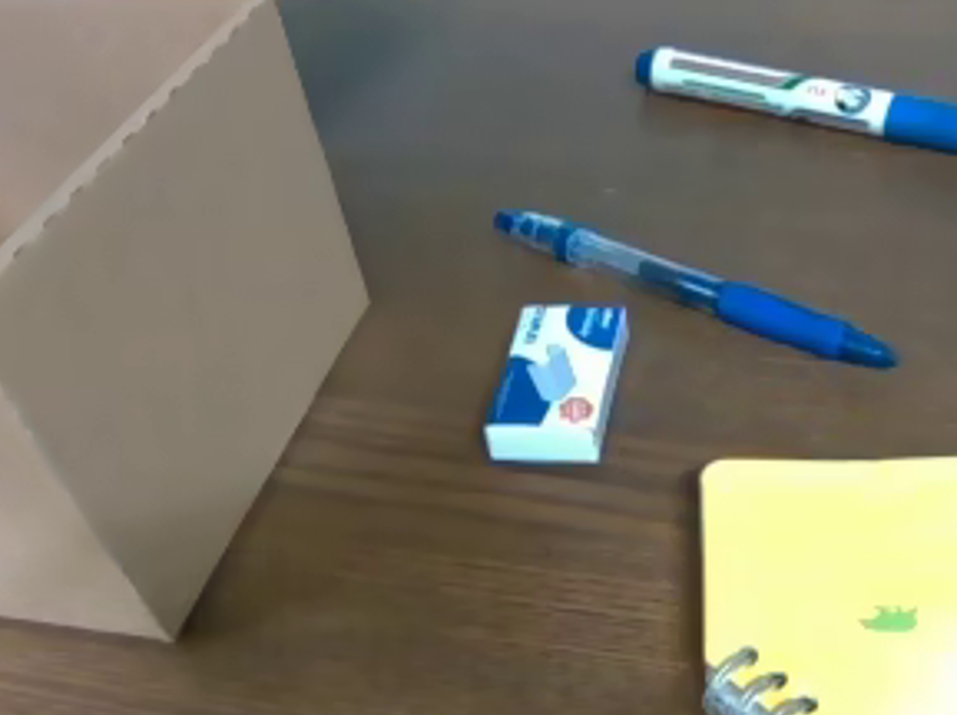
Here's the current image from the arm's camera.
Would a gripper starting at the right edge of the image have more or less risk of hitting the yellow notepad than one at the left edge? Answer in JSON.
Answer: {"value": "more"}
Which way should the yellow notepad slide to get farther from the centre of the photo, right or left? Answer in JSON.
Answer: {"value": "right"}
